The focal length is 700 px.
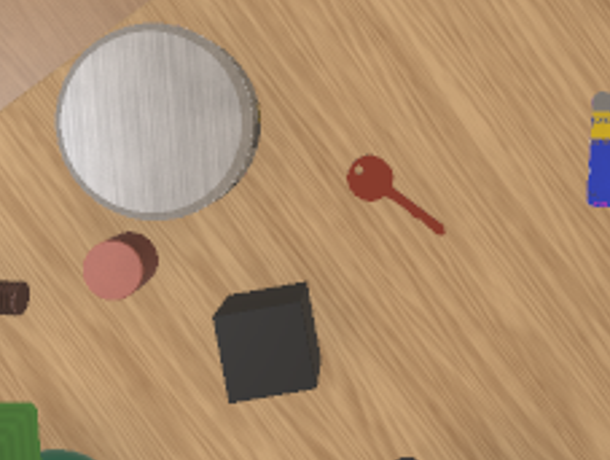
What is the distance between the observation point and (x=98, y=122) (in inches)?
11.88

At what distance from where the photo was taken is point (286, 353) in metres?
0.308

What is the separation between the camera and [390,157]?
1.082 feet

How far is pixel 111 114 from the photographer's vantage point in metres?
0.301

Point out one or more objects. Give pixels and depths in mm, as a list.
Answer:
- block [267,342]: 307 mm
- cylinder [119,264]: 320 mm
- key [380,186]: 329 mm
- can [157,122]: 300 mm

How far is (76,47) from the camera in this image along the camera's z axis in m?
0.982

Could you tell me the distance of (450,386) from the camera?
344mm

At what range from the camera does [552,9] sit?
314 millimetres

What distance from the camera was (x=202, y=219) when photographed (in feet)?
1.117
